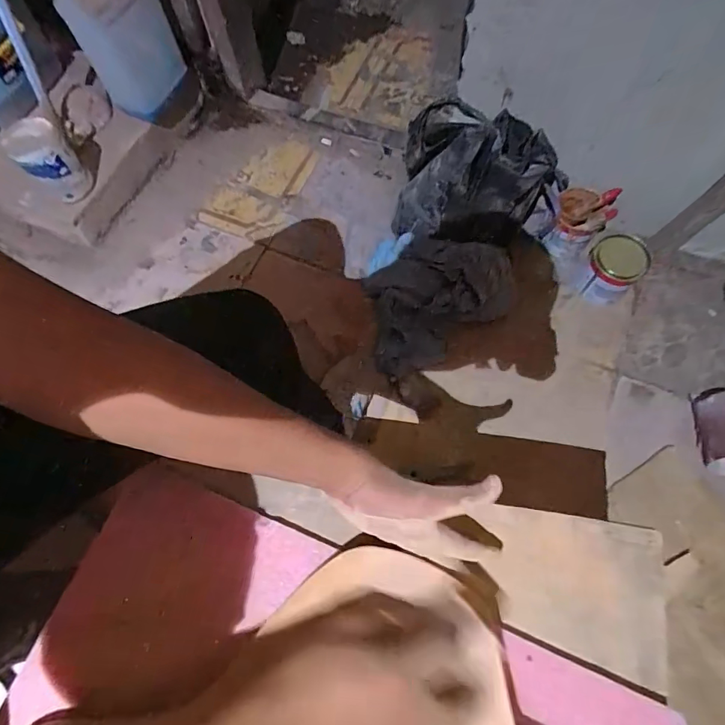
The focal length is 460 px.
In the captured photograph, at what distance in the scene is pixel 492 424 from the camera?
0.907 m

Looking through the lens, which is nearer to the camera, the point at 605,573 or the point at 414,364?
the point at 605,573

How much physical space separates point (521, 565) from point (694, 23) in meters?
0.825

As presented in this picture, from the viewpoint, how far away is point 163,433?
312 millimetres

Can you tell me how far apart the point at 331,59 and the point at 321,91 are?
0.136m

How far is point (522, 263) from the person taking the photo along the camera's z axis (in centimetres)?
104.9

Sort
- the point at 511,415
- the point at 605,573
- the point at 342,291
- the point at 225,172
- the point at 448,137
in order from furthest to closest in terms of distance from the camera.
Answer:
1. the point at 225,172
2. the point at 342,291
3. the point at 511,415
4. the point at 448,137
5. the point at 605,573

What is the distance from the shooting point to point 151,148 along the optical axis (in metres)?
1.116

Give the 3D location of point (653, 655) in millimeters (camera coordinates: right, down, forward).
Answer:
(257, 258, 407)

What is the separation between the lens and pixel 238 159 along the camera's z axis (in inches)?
45.92

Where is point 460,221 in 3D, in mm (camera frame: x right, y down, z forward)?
(199, -287, 940)

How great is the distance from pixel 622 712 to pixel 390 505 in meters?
0.267

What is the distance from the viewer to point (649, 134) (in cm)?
88.6

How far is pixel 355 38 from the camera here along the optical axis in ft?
4.443

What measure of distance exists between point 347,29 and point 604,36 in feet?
2.647

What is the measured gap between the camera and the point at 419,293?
94.8cm

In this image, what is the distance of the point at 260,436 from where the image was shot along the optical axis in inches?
13.01

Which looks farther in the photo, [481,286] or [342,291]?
[342,291]

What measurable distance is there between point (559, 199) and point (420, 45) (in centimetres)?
65.1

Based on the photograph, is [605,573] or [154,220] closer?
[605,573]

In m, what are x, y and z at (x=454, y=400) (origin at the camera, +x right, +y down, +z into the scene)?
(0.184, 0.076, 0.929)

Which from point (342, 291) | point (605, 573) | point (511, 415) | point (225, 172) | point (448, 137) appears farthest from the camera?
point (225, 172)

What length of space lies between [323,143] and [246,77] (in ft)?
0.779
